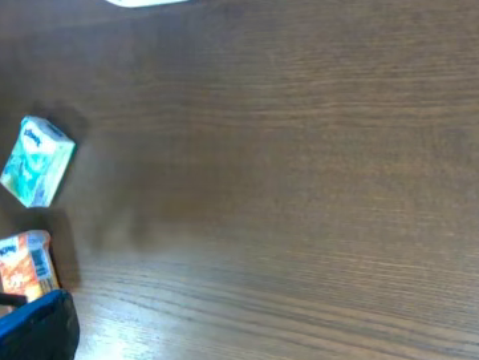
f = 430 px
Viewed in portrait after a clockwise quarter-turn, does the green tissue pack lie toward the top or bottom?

top

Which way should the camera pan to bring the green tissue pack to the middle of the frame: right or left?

left

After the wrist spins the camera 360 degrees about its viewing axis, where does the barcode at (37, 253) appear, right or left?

left

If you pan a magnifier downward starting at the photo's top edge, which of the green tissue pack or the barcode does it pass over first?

the green tissue pack

